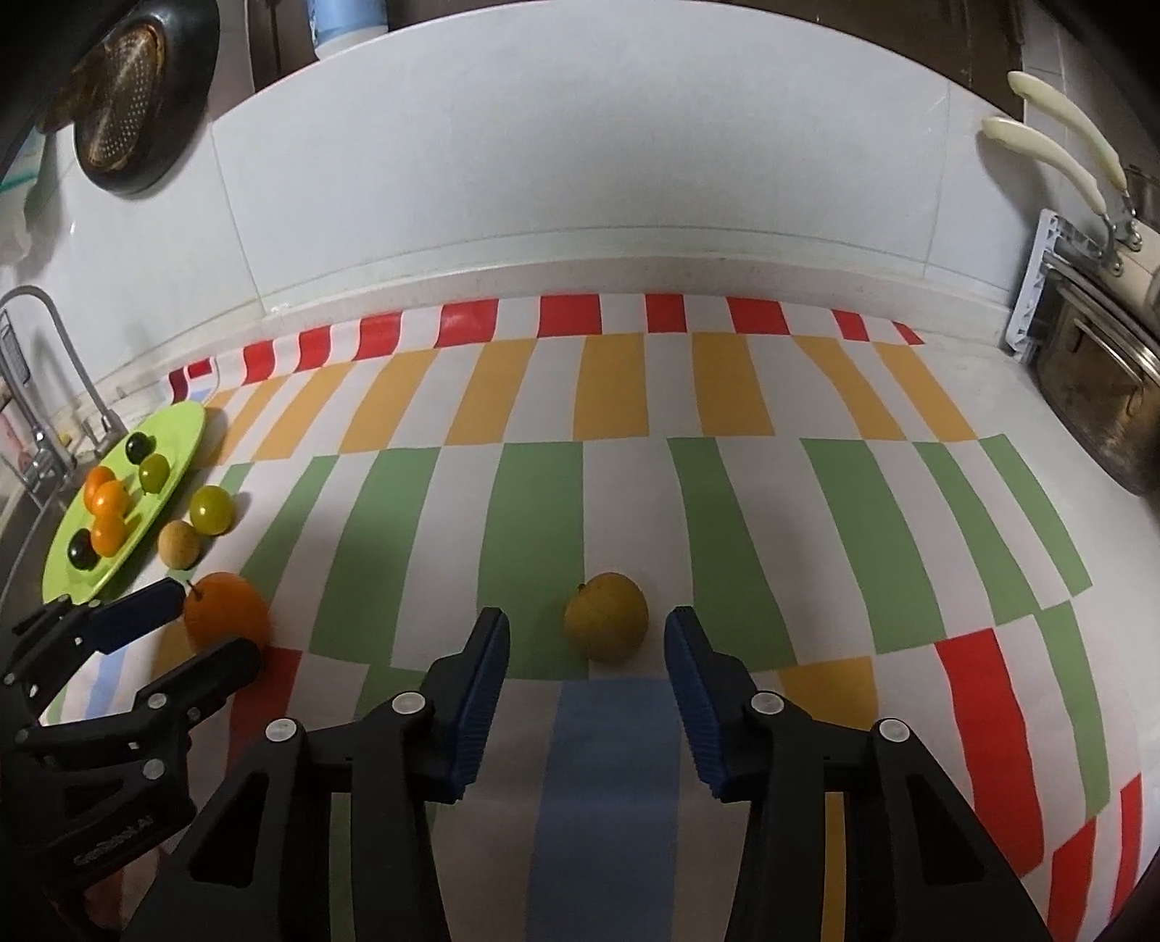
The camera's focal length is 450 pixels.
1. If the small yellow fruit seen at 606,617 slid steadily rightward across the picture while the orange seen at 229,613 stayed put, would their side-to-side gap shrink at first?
No.
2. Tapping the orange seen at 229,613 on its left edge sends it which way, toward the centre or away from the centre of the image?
Toward the centre.
